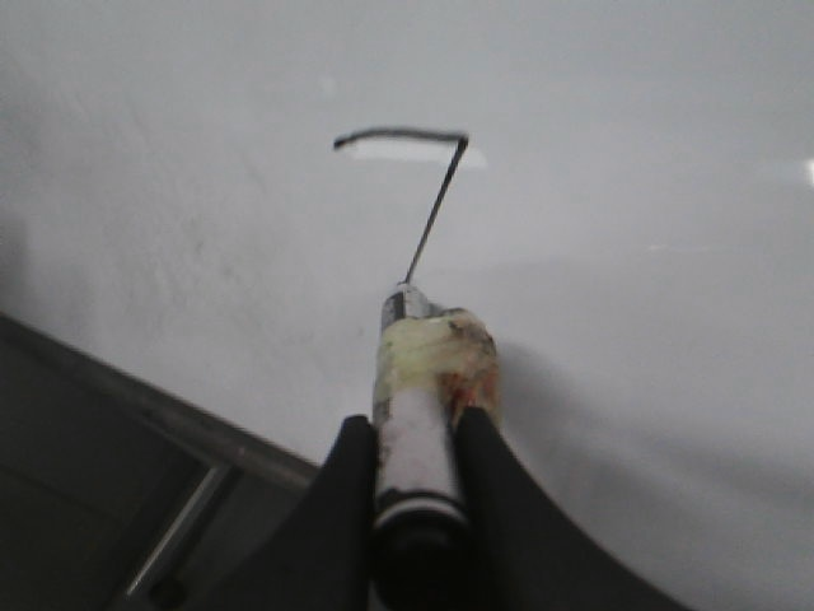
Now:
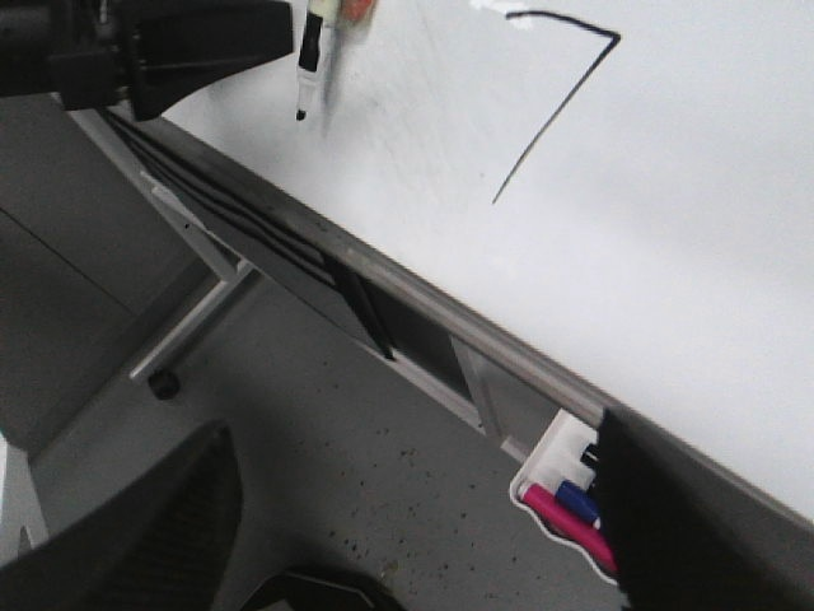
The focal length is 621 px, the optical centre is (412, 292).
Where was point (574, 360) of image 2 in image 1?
hidden
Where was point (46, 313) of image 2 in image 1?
[24, 546]
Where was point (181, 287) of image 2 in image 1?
[171, 483]
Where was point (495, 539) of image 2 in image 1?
out of view
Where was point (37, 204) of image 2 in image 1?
out of view
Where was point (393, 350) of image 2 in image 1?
hidden
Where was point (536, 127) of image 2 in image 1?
[403, 270]
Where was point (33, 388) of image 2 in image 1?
out of view
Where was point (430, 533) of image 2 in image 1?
out of view
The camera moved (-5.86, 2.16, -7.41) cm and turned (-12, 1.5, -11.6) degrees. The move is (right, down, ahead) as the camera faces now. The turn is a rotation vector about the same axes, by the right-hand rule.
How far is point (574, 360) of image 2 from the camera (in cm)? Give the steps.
Same point in image 1: hidden, so can't triangulate
Depth by eye ≈ 30.0 cm
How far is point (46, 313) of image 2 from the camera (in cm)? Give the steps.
Same point in image 1: (24, 546)
Lens distortion: small
Corrected for the turn = (24, 546) rotated by (12, -1.5, 11.6) degrees = (-9, 328)
Shift in x = -9 - 46 = -55 px
Pixels from centre = -9 - 412 = -421 px
Depth = (focal length * move right - pixels from centre * move ahead) / shift = (621 * (-5.86) - (-421) * (-7.41)) / (-55) = (-3639.06 - 3119.61) / (-55) = -6758.67 / (-55) = 122.9 cm
